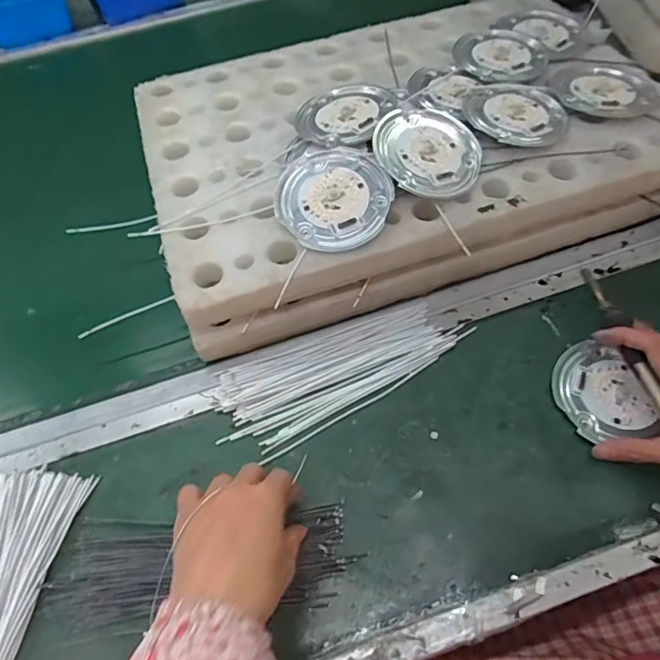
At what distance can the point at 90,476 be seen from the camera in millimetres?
430

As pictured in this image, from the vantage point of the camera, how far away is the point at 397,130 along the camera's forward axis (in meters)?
0.498

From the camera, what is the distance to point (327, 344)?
48.9 centimetres

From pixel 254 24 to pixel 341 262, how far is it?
667mm

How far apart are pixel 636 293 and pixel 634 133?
0.524ft

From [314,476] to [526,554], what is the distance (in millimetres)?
168

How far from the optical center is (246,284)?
44.8 centimetres

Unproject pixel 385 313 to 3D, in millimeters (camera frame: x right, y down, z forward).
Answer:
(55, -17, 510)

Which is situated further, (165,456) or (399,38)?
(399,38)

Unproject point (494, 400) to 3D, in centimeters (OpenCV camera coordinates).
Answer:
(14.2, 6.1, 44.8)

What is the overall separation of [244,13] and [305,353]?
28.00 inches

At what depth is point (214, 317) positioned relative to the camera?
17.96 inches

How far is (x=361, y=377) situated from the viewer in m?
0.469

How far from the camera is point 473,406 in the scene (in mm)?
446

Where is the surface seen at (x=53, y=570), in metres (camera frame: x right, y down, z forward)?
(-0.210, 0.183, 0.393)

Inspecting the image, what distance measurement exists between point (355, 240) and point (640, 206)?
30.7 centimetres

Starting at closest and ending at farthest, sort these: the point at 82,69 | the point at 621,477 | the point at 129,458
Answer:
the point at 621,477, the point at 129,458, the point at 82,69

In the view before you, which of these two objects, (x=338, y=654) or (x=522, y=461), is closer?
(x=338, y=654)

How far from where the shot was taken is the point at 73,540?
407mm

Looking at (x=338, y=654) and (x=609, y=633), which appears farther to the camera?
(x=609, y=633)

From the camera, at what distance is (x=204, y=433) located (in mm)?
451

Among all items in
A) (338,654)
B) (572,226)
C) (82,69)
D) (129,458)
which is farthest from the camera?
(82,69)

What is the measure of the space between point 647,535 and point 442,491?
148 mm
